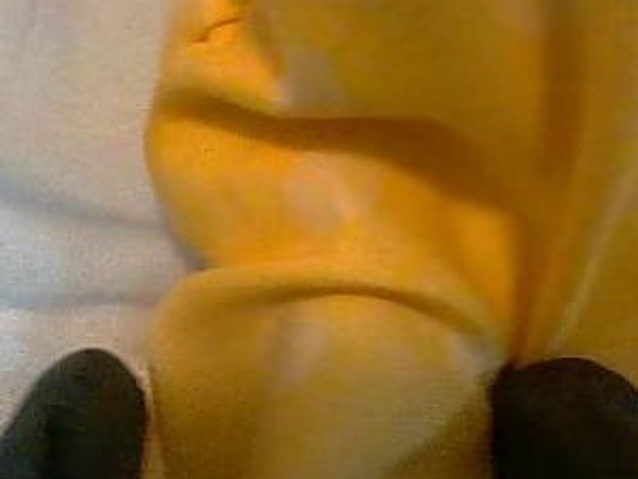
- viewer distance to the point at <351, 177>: 95 mm
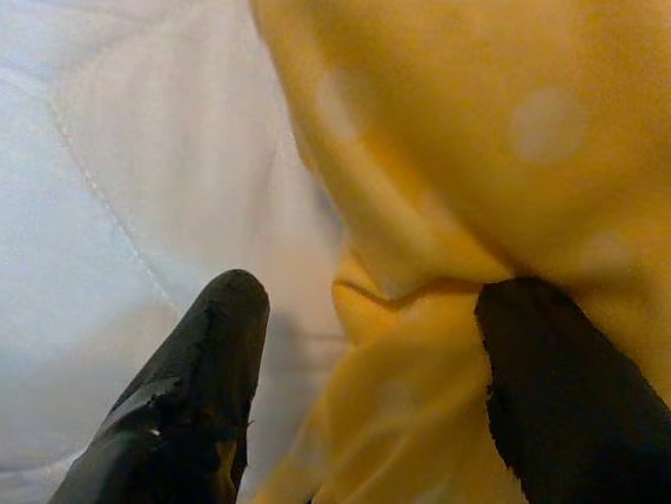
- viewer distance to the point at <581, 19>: 66 mm
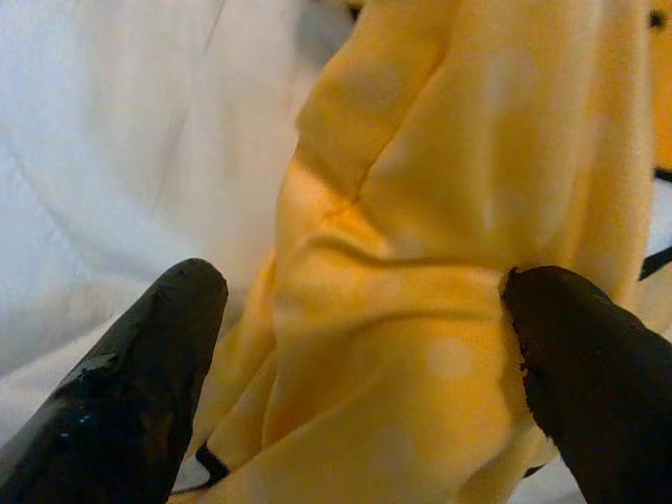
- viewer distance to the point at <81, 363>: 62 mm
